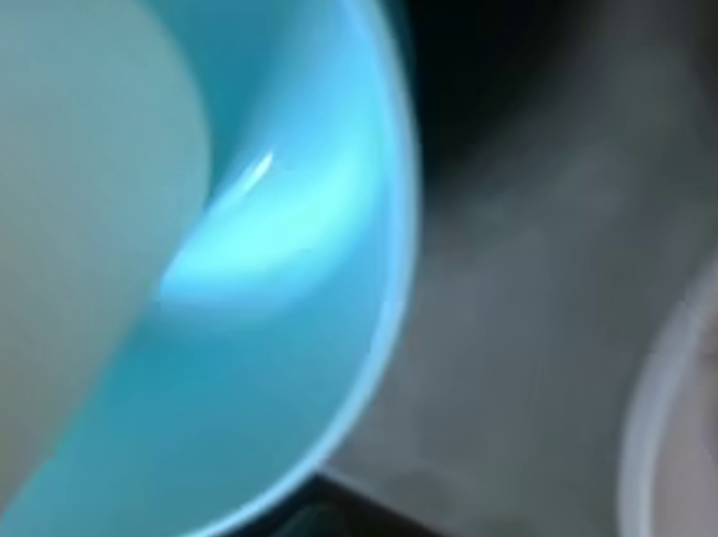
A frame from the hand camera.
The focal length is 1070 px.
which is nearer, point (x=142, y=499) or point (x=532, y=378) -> point (x=142, y=499)
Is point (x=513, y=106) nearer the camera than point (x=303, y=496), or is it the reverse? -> point (x=513, y=106)
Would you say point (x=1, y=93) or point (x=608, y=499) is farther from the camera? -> point (x=608, y=499)
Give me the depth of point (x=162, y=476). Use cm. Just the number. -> 15.5
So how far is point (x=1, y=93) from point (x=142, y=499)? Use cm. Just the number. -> 6.0
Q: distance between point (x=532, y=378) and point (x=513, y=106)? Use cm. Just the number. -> 4.8
